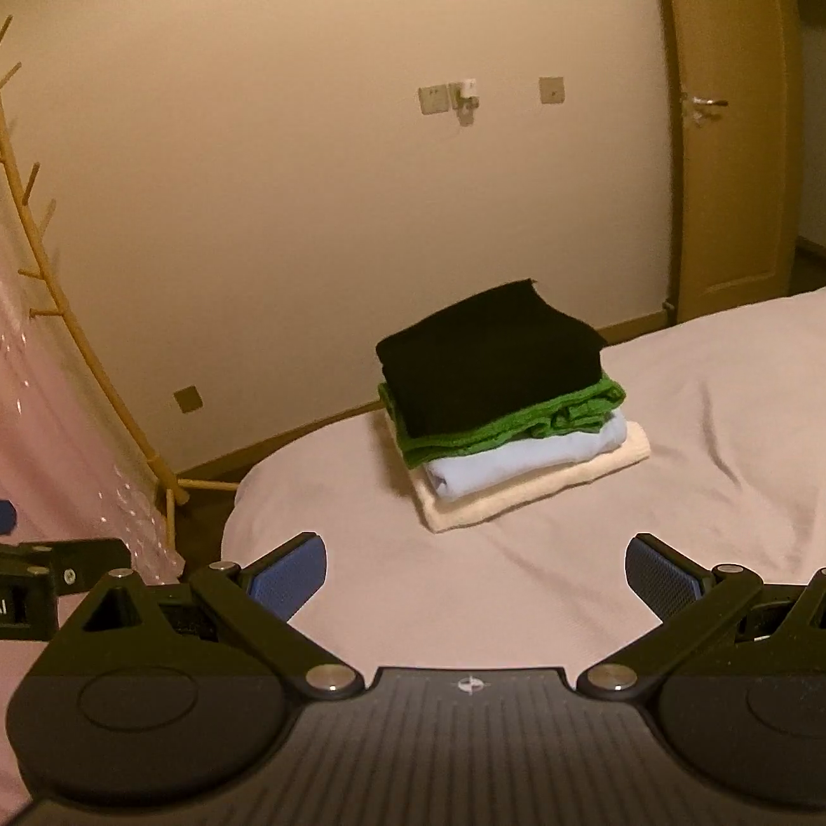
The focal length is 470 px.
Horizontal move in the image needed to bring the wooden coat stand at (x=175, y=486) to the black garment at (x=495, y=354): right.
The black garment at (x=495, y=354) is the target; the vertical direction the wooden coat stand at (x=175, y=486) needs to travel in the image is up.
toward the wooden coat stand at (x=175, y=486), the camera-relative depth direction for the black garment at (x=495, y=354): farther
